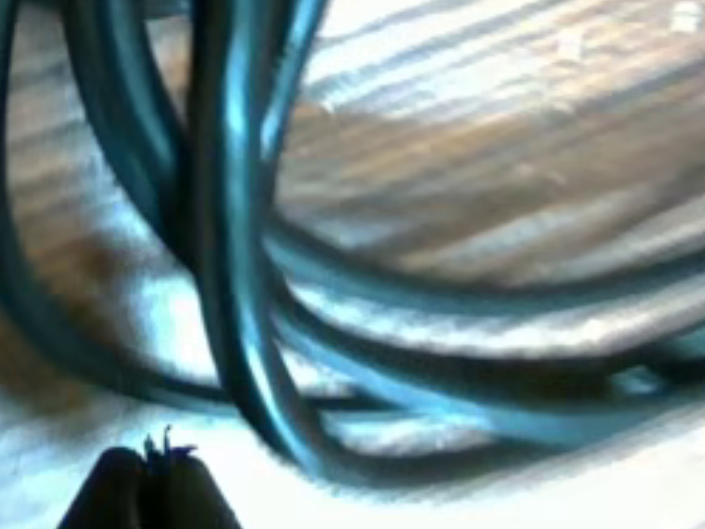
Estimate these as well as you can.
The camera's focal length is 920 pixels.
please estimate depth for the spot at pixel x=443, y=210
I'd estimate 9.8 centimetres.
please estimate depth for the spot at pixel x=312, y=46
I'd estimate 7.8 centimetres.
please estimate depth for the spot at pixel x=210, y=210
I'd estimate 7.6 centimetres.
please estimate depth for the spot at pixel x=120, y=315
I'd estimate 8.9 centimetres.
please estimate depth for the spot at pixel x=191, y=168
I'd estimate 7.5 centimetres.
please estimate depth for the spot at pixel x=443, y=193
I'd estimate 9.7 centimetres.
